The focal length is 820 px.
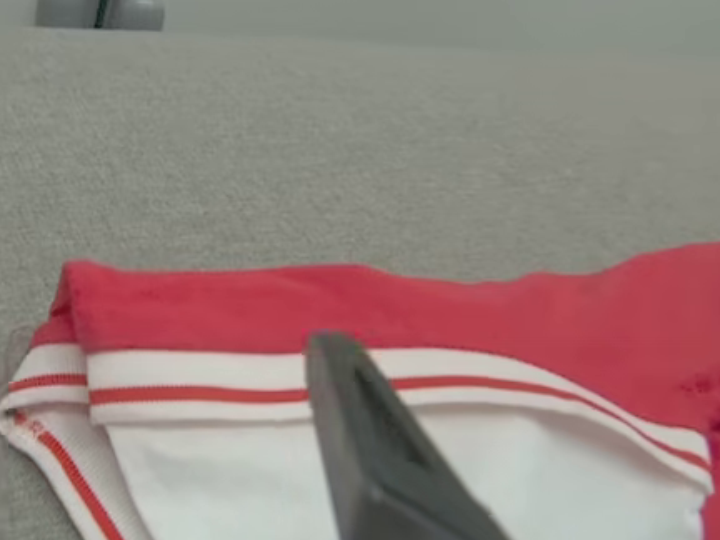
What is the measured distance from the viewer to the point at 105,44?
34.8 cm

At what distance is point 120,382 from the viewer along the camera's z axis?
0.178 metres

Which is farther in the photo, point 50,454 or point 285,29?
point 285,29

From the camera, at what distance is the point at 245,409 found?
0.620 feet

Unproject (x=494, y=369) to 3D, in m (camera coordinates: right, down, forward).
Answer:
(0.033, 0.025, 0.218)

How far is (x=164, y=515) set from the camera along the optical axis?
0.175 metres

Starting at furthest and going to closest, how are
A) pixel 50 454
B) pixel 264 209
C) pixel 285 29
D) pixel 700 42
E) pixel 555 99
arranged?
pixel 700 42
pixel 285 29
pixel 555 99
pixel 264 209
pixel 50 454

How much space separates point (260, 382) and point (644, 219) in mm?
248

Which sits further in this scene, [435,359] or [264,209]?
[264,209]

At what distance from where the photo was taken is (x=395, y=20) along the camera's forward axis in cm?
81.6

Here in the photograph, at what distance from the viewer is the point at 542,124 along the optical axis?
434 mm

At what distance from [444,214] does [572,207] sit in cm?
7.1

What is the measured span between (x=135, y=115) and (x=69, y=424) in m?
0.156

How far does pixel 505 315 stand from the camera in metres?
0.248

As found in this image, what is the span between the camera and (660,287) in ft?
0.991

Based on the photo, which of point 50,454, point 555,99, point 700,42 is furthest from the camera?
point 700,42

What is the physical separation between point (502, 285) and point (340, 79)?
17.3cm

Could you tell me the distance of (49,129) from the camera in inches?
11.05

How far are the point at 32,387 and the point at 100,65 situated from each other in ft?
0.612

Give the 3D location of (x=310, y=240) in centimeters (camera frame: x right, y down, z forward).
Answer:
(-1.7, -1.0, 28.3)

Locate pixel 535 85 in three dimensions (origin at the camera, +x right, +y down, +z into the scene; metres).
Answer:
(0.093, -0.100, 0.478)

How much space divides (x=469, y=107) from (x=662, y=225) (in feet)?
0.334
